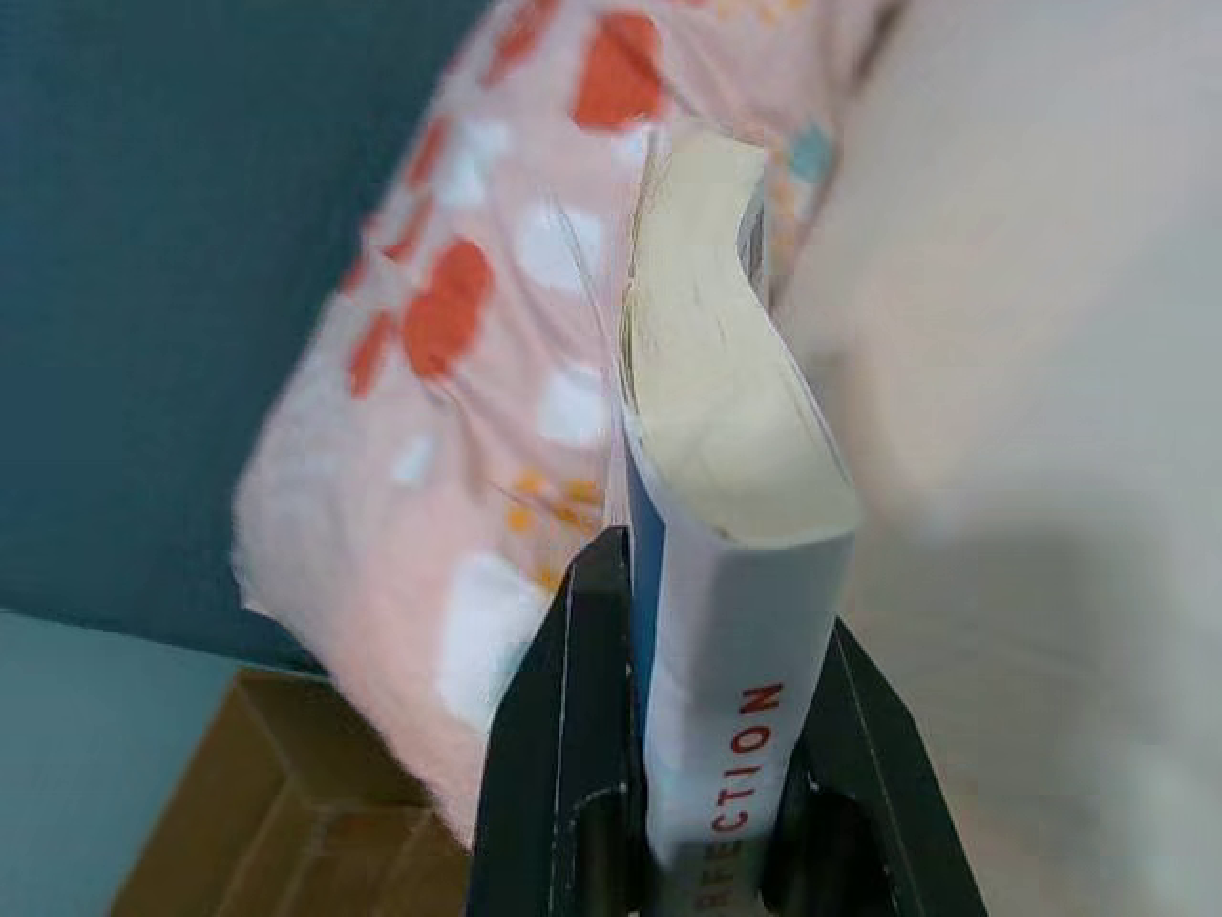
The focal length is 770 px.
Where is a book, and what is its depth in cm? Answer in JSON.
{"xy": [739, 488], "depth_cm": 5.7}
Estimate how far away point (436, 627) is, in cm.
35.5
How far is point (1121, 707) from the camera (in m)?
0.228
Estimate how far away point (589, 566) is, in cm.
8.6
